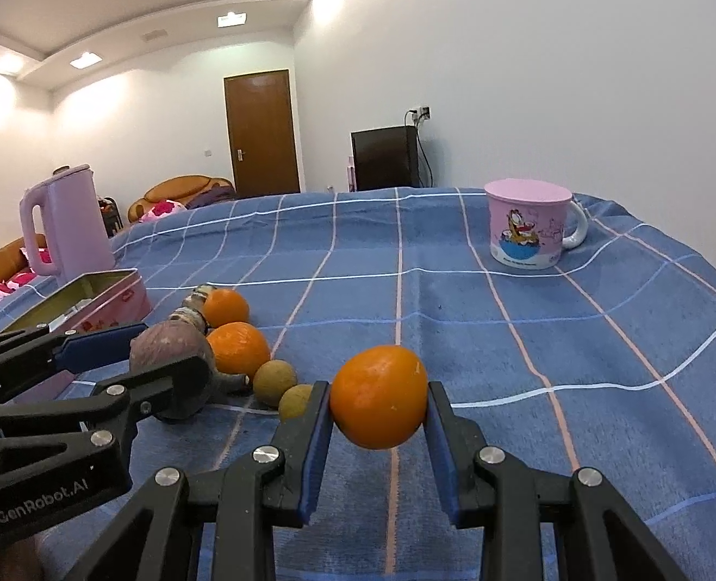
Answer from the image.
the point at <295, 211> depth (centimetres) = 47.8
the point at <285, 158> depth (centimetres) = 426.4
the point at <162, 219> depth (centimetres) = 54.4
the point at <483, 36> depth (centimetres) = 100.2
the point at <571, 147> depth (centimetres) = 84.7
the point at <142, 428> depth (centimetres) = 16.4
